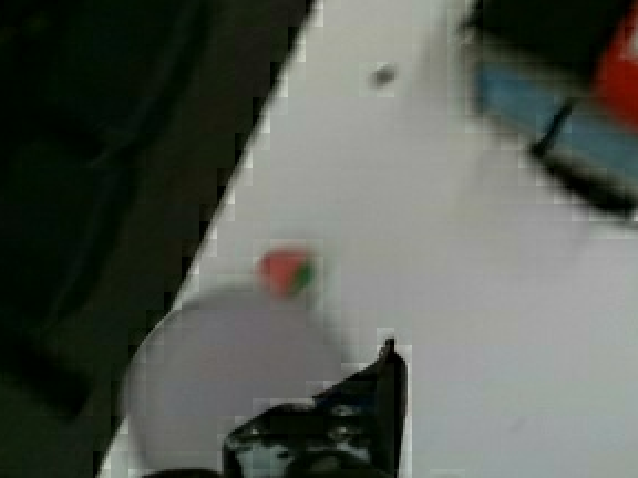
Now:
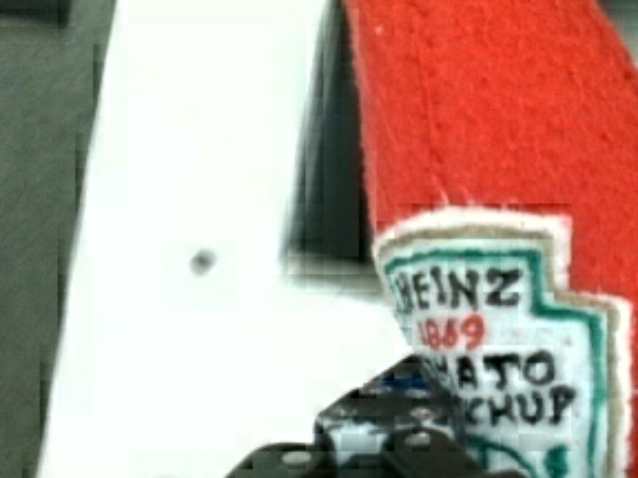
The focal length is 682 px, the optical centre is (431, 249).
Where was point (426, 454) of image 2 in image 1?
on the gripper
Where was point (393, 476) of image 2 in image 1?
on the gripper
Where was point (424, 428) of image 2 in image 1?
on the gripper
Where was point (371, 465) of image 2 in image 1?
on the gripper
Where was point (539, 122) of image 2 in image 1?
out of view
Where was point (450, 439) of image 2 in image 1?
on the gripper
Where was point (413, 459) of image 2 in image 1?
on the gripper
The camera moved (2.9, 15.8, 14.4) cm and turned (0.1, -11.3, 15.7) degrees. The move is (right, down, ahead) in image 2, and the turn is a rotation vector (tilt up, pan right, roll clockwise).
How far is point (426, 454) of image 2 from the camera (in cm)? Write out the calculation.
Match in image 1: it moves with the camera, so can't triangulate
Estimated depth ≈ 10.5 cm
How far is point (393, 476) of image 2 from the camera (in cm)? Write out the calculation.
Match in image 1: it moves with the camera, so can't triangulate
Estimated depth ≈ 10.4 cm
